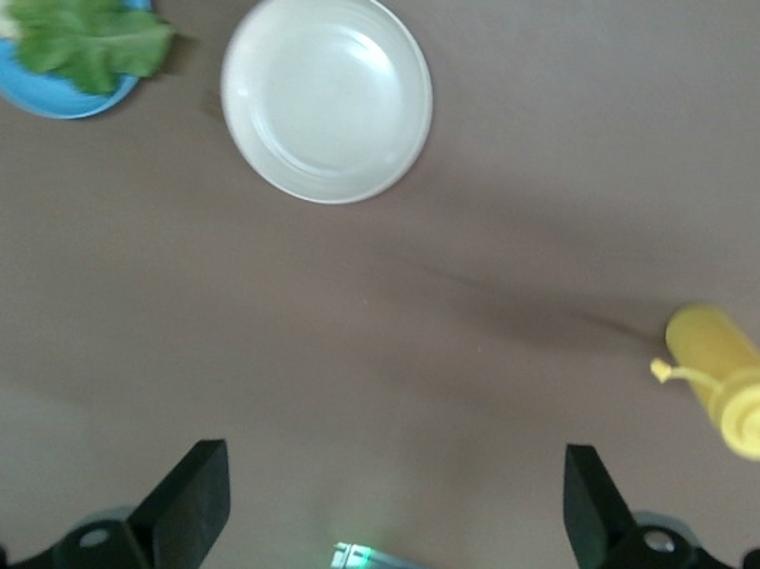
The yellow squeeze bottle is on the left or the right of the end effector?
right
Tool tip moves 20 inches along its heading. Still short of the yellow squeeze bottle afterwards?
no
